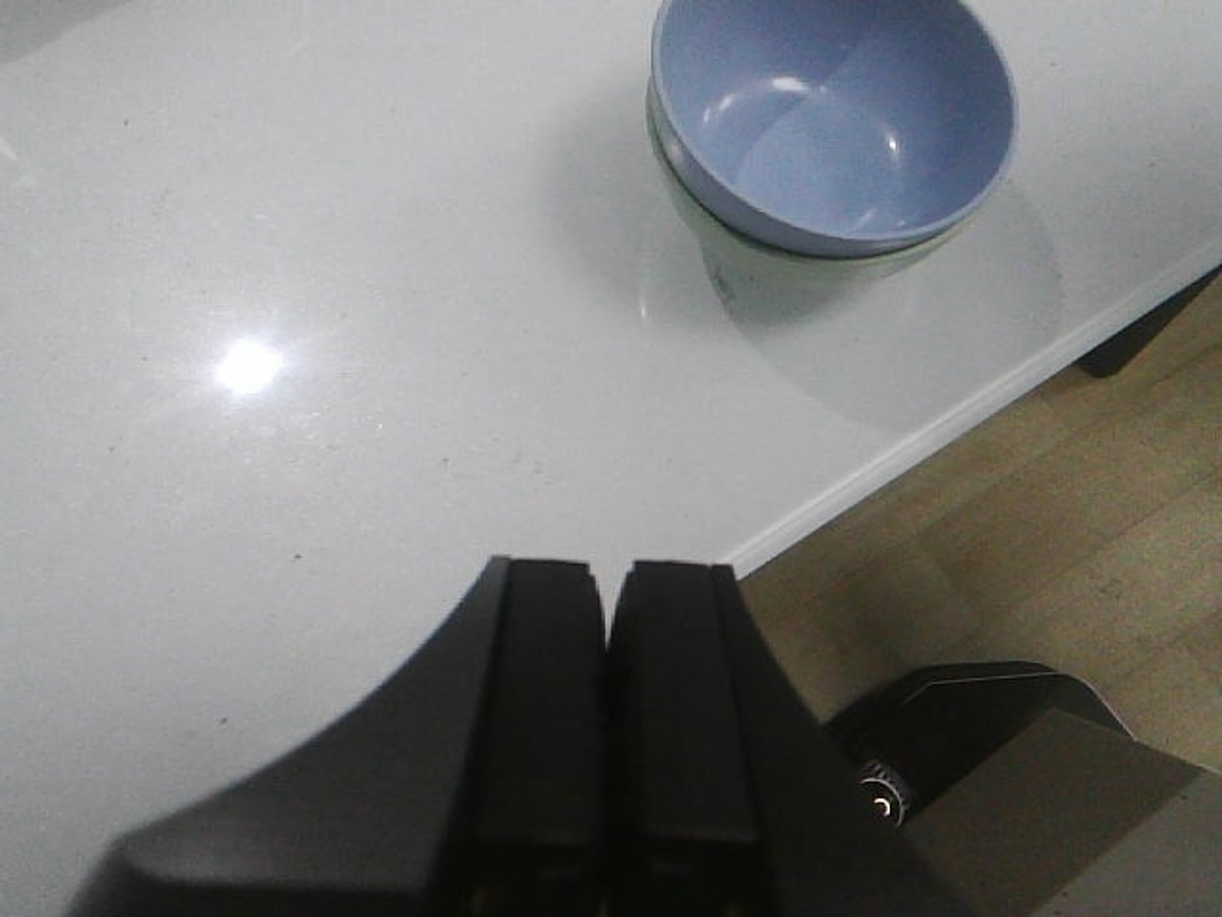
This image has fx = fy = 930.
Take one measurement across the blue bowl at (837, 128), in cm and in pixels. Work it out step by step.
Real size: about 12.4 cm
Edge pixels: (655, 128), (1014, 128)
Size in the image = 1014 - 655 = 359 px
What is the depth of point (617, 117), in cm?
40.3
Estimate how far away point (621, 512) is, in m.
0.339
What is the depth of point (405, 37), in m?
0.418
